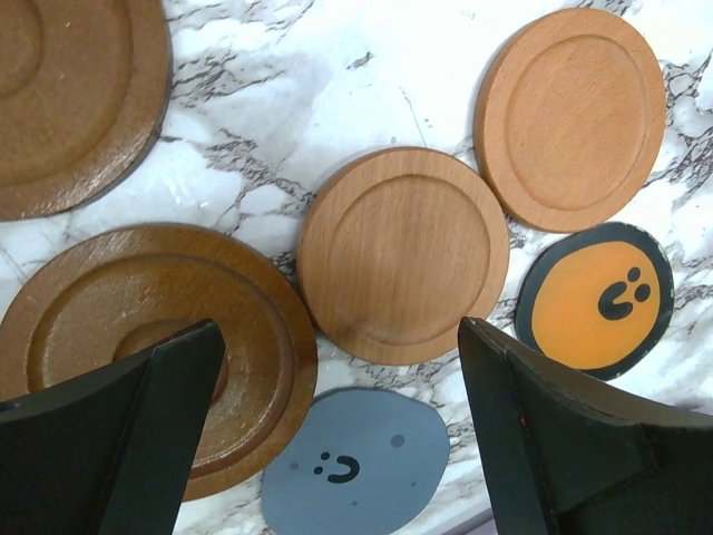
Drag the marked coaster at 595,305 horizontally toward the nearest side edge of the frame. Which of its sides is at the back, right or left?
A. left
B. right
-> A
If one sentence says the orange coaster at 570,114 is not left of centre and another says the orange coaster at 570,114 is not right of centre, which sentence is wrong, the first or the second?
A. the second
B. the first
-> A
